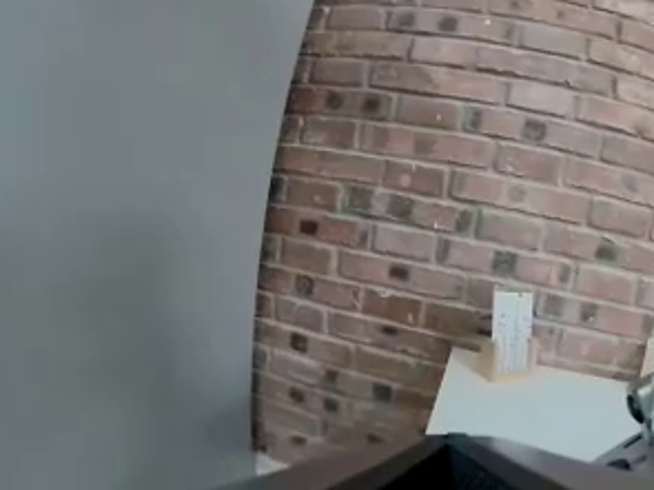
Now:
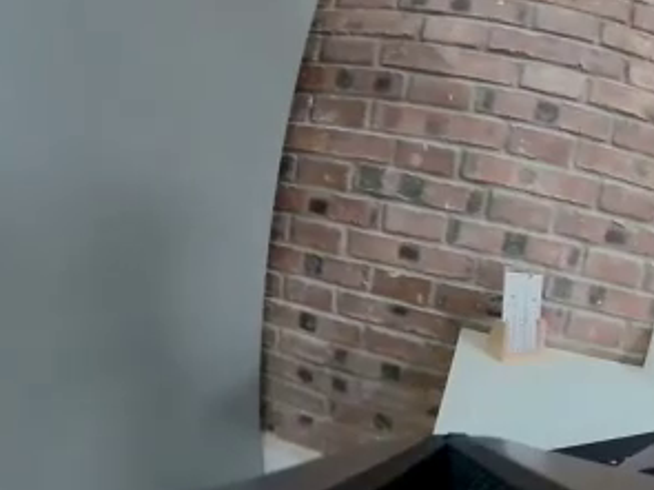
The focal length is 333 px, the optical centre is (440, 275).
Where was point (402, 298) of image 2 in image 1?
[392, 318]
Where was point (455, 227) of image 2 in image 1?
[444, 246]
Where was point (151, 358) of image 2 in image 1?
[141, 379]
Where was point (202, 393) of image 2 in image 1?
[193, 414]
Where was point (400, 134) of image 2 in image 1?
[388, 154]
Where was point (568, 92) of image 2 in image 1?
[556, 109]
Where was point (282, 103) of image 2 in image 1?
[274, 125]
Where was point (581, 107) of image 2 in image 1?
[569, 124]
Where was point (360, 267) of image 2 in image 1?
[350, 287]
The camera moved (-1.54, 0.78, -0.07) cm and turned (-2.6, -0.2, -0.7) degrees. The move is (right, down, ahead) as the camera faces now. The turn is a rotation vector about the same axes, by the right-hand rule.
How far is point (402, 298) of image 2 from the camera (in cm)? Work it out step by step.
Match in image 1: (392, 318)
Lens distortion: small
Without the rotation = (392, 318) rotated by (2.6, 0.2, 0.7) degrees = (393, 302)
Parallax in x = 393 - 402 = -9 px, too small to triangulate
Depth ~ 60.7 cm
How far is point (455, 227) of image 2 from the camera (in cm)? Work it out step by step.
Match in image 1: (444, 246)
Lens distortion: small
Without the rotation = (444, 246) rotated by (2.6, 0.2, 0.7) degrees = (446, 231)
Parallax in x = 446 - 455 = -9 px, too small to triangulate
Depth ~ 57.4 cm
